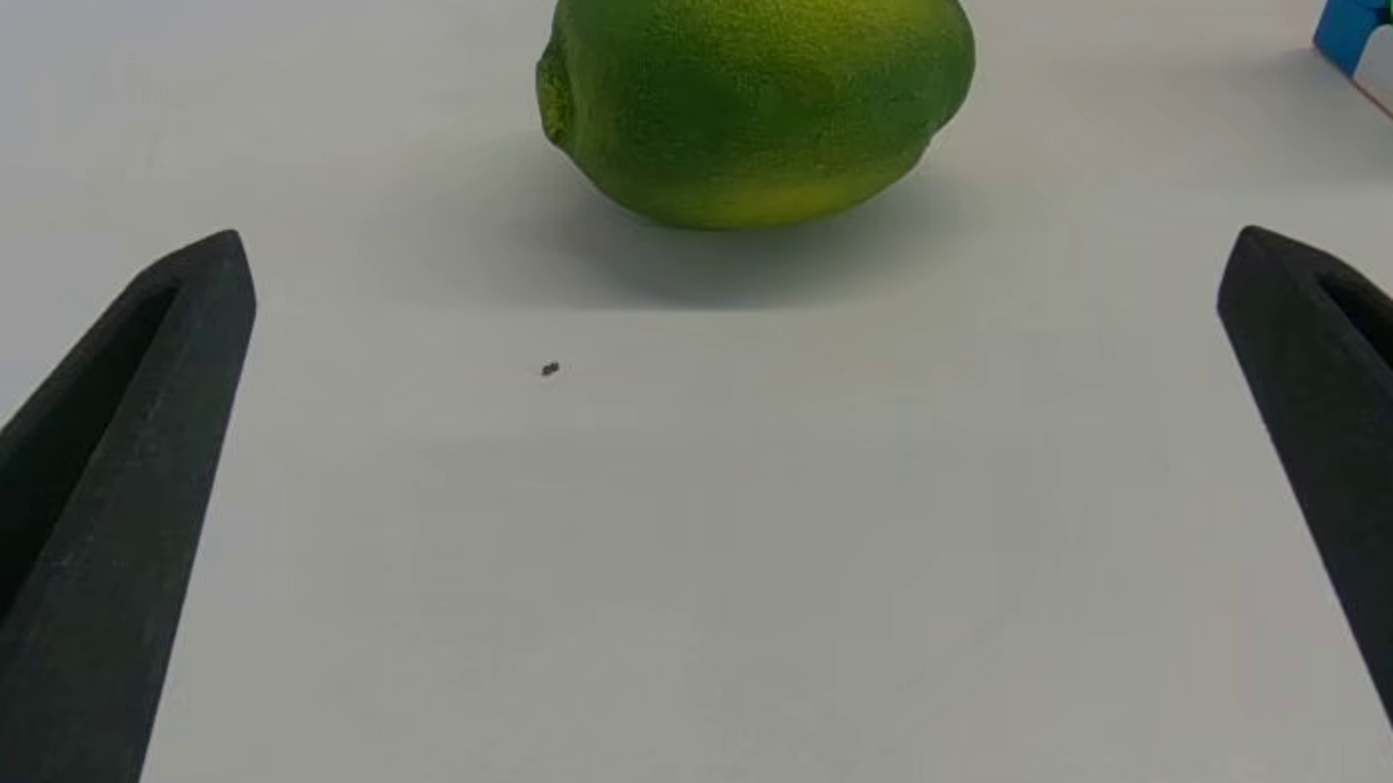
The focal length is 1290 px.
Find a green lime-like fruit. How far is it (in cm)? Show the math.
Pixel: (754, 58)
Opposite edges: (538, 62), (974, 62)
Apparent span = 974 - 538 = 436 px
Real span ~ 8.6 cm
Depth = focal length * real span / apparent span = 1290 * 8.6 / 436 = 25.4 cm
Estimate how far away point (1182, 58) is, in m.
0.333
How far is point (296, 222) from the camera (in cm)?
28.3
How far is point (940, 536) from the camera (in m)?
0.216
